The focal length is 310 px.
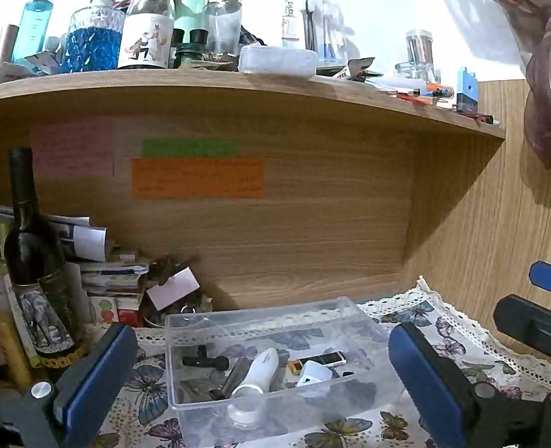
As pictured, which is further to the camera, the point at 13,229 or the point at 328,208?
the point at 328,208

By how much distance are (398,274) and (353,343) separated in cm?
28.0

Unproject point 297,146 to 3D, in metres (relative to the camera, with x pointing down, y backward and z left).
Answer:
(-0.128, -0.492, -0.036)

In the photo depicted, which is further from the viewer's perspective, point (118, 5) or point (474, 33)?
point (474, 33)

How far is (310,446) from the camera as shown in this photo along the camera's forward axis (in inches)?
9.76

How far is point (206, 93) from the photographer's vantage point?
10.29 inches

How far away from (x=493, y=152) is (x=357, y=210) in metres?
0.275

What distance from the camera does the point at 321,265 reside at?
0.562 m

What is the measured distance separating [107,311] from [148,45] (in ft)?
1.035

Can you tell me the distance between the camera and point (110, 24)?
0.710 ft

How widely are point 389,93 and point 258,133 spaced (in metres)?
0.231

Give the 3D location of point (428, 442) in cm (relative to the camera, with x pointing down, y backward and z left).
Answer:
(23.6, -24.1, -17.3)

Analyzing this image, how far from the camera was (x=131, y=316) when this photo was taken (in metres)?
0.360

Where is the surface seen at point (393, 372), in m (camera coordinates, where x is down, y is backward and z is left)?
(0.159, -0.286, -0.130)

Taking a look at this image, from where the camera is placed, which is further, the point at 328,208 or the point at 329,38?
the point at 328,208

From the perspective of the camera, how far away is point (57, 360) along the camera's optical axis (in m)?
0.253

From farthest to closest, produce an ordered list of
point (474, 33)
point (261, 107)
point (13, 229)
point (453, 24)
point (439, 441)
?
point (453, 24) → point (474, 33) → point (261, 107) → point (13, 229) → point (439, 441)

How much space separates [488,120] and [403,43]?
0.293 m

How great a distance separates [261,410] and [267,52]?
0.309 meters

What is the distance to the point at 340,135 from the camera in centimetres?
51.1

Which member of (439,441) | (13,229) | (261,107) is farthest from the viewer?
(261,107)

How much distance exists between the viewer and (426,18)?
0.512m

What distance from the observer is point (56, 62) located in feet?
0.708
